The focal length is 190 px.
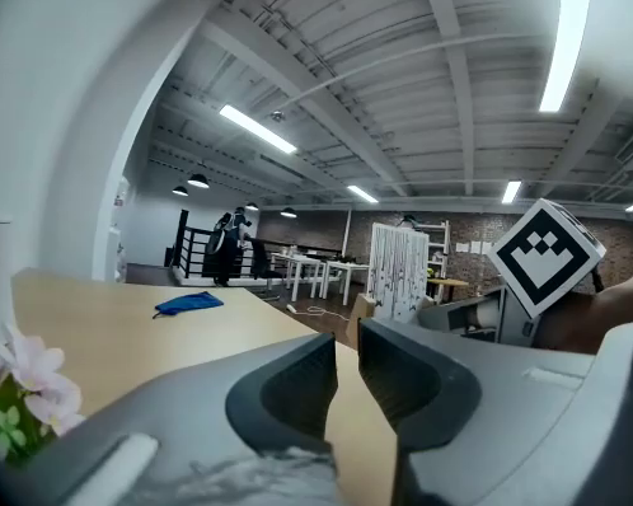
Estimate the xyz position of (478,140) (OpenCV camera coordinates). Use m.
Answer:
(2.416, -1.640, 1.957)

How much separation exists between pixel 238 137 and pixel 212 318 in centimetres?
361.6

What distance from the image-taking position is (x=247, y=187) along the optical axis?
16.362ft

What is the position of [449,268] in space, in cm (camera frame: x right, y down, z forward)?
(315.6, 47.1, 399.1)

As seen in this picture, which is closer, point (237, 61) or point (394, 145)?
point (237, 61)

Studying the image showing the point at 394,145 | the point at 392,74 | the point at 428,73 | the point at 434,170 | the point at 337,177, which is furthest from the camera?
the point at 337,177

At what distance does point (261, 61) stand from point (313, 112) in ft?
2.815

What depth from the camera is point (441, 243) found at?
13.250 ft

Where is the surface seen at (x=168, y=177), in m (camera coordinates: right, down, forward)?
(-4.035, -1.860, 4.329)

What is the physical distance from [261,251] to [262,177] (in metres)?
2.521

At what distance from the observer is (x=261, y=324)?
647 mm

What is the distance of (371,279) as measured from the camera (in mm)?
203

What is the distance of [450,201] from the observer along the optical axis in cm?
396.0

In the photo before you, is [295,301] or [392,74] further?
[295,301]

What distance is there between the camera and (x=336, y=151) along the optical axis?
349.5cm

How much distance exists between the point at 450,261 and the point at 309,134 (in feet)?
13.895

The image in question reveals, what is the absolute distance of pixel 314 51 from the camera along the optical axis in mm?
1309

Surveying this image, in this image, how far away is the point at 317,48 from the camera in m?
1.277

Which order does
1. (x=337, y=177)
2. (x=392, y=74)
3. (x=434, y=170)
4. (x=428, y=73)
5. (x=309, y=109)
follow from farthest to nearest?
(x=337, y=177)
(x=434, y=170)
(x=309, y=109)
(x=392, y=74)
(x=428, y=73)

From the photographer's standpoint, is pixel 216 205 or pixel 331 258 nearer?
pixel 331 258

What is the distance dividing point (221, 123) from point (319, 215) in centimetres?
342.3

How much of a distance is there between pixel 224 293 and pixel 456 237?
4882mm

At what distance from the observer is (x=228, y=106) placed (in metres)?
1.689
